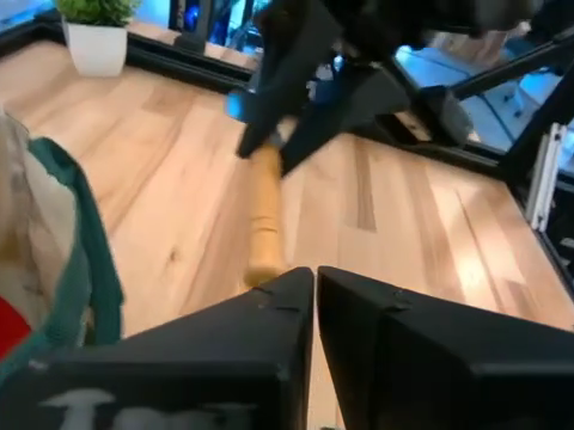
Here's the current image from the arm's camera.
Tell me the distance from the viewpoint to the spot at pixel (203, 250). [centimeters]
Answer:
The distance between the lens and the spot at pixel (203, 250) is 34.0cm.
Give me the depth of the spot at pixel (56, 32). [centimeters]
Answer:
The spot at pixel (56, 32) sits 53.6cm from the camera.
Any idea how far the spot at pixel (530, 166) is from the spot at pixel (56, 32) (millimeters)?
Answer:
The estimated distance from the spot at pixel (56, 32) to the spot at pixel (530, 166) is 712mm.
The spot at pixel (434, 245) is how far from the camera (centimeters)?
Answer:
The camera is separated from the spot at pixel (434, 245) by 43.8cm.
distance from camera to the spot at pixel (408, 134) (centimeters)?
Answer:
The camera is separated from the spot at pixel (408, 134) by 25.2cm.
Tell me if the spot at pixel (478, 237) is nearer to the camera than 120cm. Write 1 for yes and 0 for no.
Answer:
1
